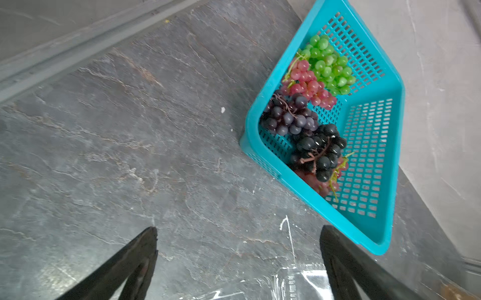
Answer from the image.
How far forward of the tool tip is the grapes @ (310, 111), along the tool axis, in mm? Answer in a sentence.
Only counting the approach direction, the grapes @ (310, 111) is forward of the fingertip plane by 199 millimeters.

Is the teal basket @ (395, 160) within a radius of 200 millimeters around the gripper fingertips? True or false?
false

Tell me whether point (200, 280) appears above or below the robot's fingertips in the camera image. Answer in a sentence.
In the camera image, point (200, 280) is below the robot's fingertips.

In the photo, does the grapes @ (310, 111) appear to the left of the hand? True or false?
false

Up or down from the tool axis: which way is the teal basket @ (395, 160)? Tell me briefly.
Shift down.

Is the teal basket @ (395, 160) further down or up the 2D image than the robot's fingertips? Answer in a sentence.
In the 2D image, the teal basket @ (395, 160) appears further up.

